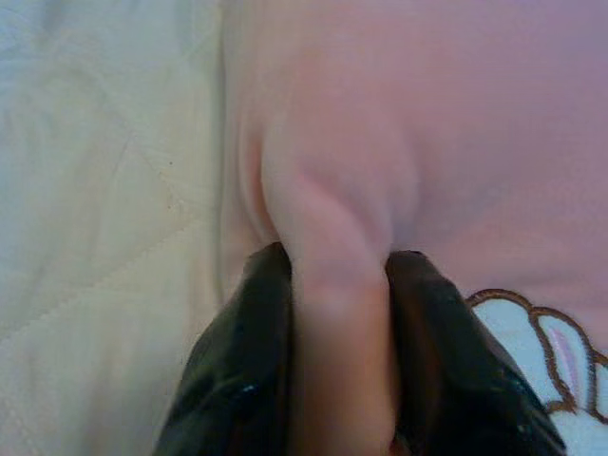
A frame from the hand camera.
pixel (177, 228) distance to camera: 16.7 centimetres
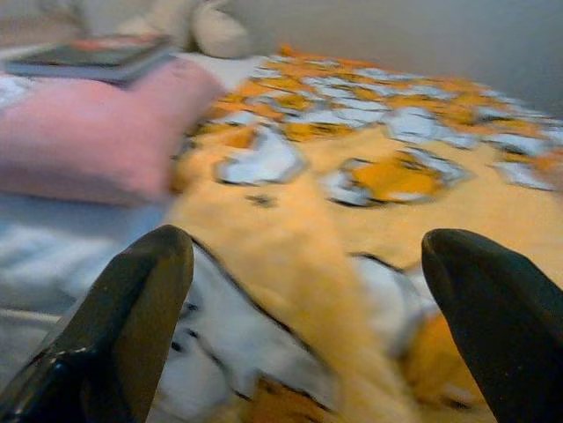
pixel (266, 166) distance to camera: 41.2 centimetres
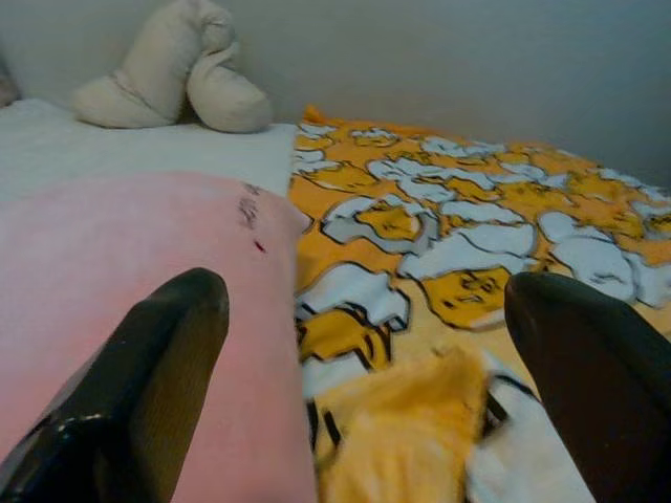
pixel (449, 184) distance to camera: 81.4 centimetres
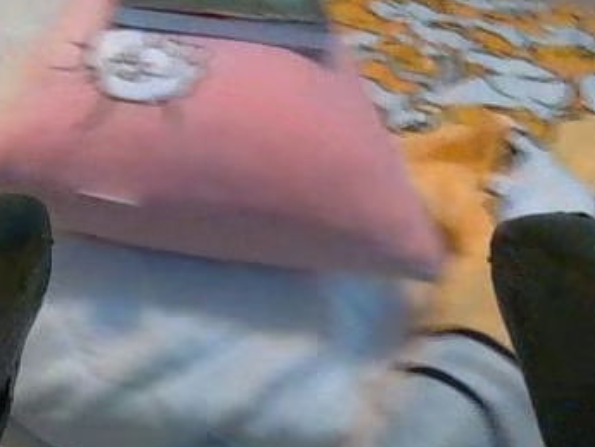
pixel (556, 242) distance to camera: 9.3 centimetres
